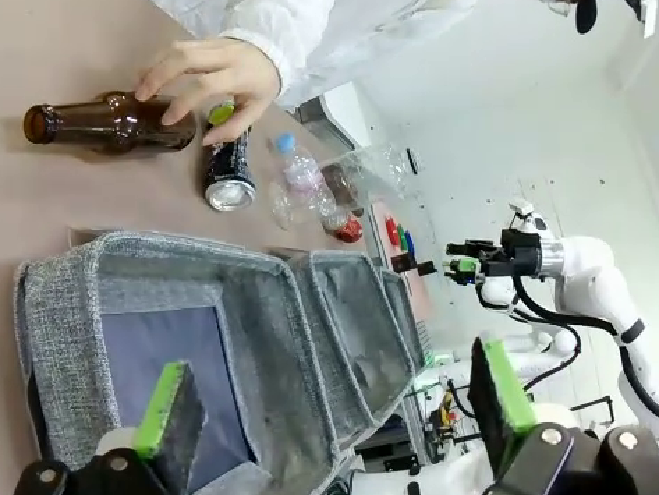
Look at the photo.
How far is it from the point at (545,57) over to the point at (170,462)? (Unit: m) Straight-line distance, the point at (545,57) to the point at (170,462): 3.43 metres.
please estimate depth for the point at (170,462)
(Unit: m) The point at (170,462) appears at a camera distance of 0.11 metres.
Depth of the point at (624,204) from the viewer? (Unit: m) The point at (624,204) is at a depth of 3.16 metres.
